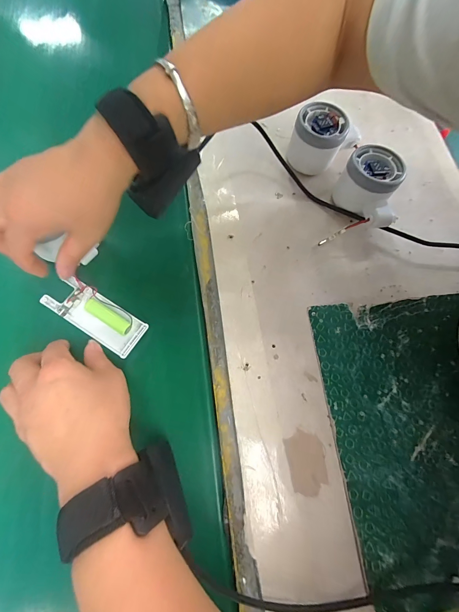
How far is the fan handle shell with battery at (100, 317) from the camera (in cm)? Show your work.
Edge pixels: (43, 295), (129, 353)
Physical size ≈ 10.3 cm
Size in pixels = √((129 − 43)² + (353 − 295)²) = 104 px
Focal length ≈ 280 px
Distance = focal length × physical size / size in pixels = 280 × 10.3 / 104 = 27.7 cm
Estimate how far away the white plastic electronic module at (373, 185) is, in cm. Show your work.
Edge pixels: (392, 150), (358, 215)
Physical size ≈ 8.0 cm
Size in pixels = √((392 − 358)² + (215 − 150)²) = 73 px
Distance = focal length × physical size / size in pixels = 280 × 8.0 / 73 = 30.7 cm
